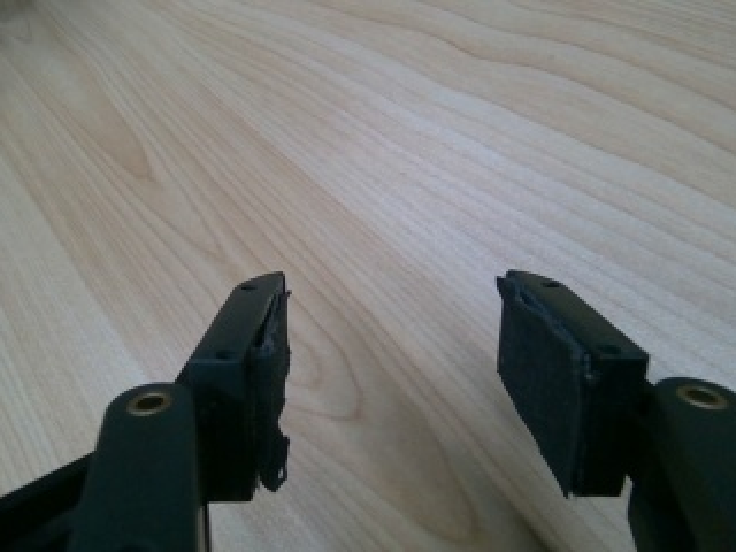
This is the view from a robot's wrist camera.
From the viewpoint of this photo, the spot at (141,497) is 5 cm away.
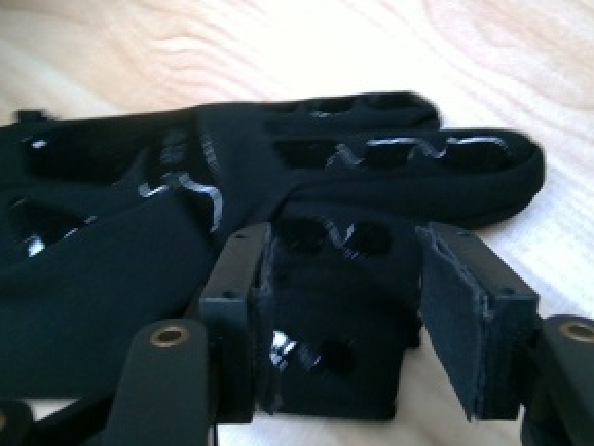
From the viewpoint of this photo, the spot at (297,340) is 10 cm away.
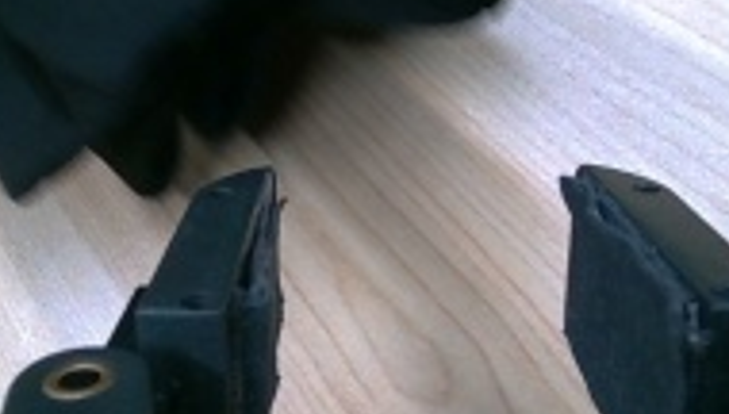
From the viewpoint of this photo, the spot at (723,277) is 7 cm away.
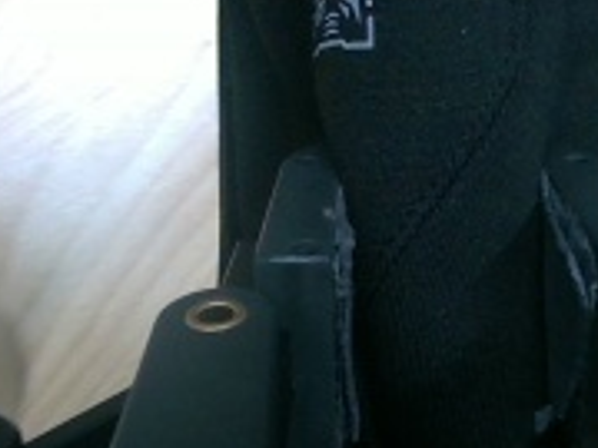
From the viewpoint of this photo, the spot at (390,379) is 10 cm away.
